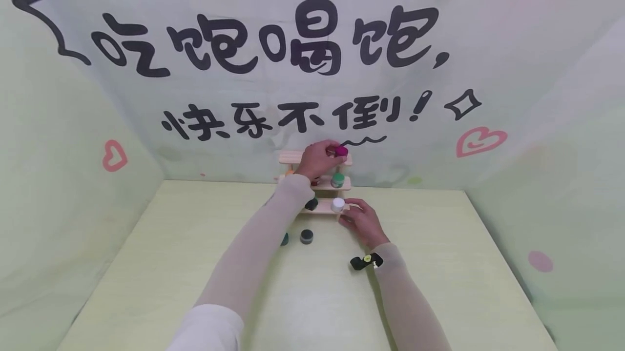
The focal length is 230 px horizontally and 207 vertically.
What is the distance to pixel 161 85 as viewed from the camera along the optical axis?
0.459m

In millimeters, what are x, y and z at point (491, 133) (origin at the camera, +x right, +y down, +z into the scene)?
(436, -112, 556)

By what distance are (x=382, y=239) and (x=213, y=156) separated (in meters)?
0.515

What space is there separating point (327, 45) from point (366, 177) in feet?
1.492

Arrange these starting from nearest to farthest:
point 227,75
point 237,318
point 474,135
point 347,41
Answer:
point 237,318 < point 347,41 < point 227,75 < point 474,135

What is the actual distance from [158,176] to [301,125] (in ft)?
1.590

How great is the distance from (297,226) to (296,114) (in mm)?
330

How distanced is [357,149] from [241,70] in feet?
1.177

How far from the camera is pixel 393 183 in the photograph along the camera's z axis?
0.746 metres

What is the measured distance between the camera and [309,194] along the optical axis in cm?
47.8

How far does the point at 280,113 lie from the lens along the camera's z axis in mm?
533

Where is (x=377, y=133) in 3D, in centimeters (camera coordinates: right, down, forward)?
(16.3, -11.5, 57.9)

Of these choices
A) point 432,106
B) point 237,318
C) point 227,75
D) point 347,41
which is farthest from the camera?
point 432,106

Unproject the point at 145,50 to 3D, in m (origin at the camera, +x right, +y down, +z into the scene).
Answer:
(-0.298, -0.245, 0.403)

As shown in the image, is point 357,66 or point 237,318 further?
point 357,66

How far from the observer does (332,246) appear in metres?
0.593

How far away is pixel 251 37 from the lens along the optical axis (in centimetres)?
39.5

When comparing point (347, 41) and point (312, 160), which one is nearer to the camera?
point (347, 41)

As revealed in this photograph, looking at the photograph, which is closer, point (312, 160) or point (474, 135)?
point (312, 160)

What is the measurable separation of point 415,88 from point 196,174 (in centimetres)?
66.1

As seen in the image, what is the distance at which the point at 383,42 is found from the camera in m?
0.394

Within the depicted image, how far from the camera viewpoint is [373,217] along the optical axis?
0.565 m

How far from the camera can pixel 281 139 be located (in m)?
0.602
